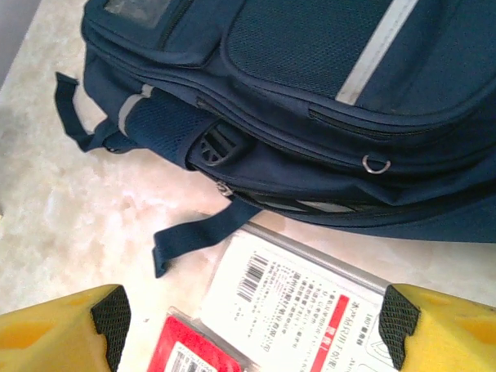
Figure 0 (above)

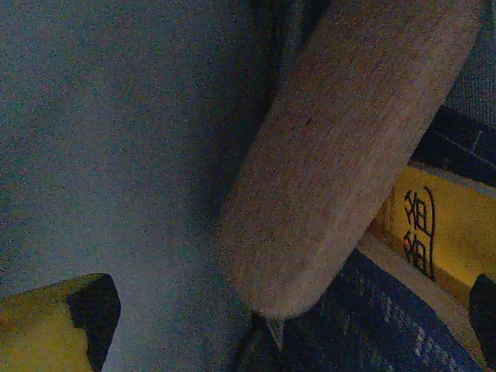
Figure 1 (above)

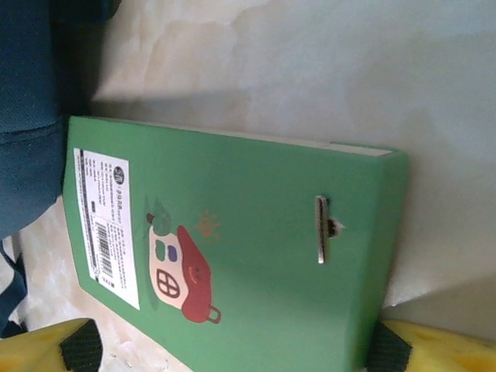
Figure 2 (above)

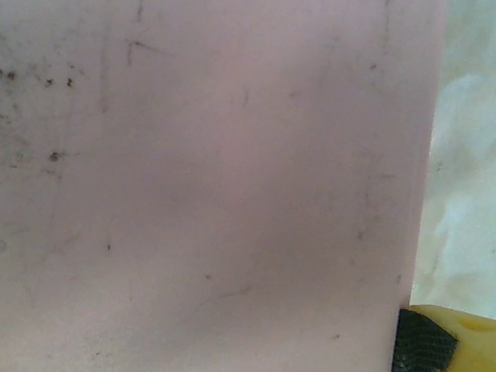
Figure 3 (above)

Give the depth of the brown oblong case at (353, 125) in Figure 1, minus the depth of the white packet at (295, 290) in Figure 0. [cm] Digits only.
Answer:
-11.3
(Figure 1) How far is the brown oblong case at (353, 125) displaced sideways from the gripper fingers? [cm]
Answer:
1.6 to the right
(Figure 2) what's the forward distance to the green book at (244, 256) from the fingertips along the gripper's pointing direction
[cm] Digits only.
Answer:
0.9
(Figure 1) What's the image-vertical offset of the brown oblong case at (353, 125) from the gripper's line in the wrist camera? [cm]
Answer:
3.6 up
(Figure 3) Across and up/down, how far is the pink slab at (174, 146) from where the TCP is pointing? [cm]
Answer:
0.4 to the left; 4.6 up
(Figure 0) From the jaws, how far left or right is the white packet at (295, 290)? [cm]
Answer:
2.7 to the right
